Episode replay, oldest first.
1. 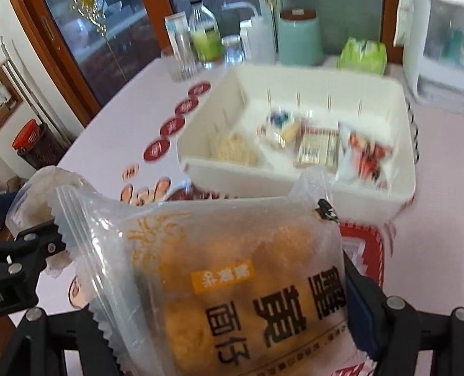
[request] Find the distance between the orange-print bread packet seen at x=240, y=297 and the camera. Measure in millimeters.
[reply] 76
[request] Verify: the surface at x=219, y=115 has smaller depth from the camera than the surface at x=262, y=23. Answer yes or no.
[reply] yes
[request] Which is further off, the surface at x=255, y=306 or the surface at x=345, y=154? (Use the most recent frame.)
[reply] surface at x=345, y=154
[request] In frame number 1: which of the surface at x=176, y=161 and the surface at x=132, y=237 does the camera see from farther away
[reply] surface at x=176, y=161
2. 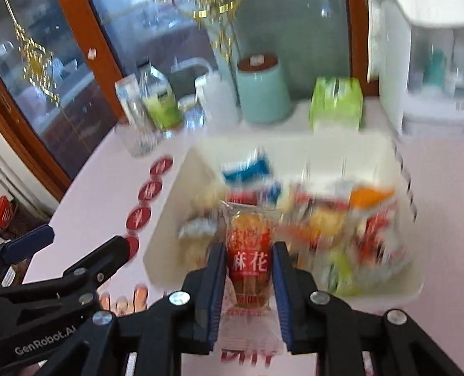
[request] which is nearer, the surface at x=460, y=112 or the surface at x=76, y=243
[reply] surface at x=460, y=112
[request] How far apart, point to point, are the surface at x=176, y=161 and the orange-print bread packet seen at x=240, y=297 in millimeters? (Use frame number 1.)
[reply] 398
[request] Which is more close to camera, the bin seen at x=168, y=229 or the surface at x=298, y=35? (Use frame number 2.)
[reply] bin seen at x=168, y=229
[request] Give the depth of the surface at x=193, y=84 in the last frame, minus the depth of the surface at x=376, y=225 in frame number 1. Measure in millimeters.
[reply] 320
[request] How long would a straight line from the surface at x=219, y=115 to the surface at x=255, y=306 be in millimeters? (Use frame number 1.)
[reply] 391
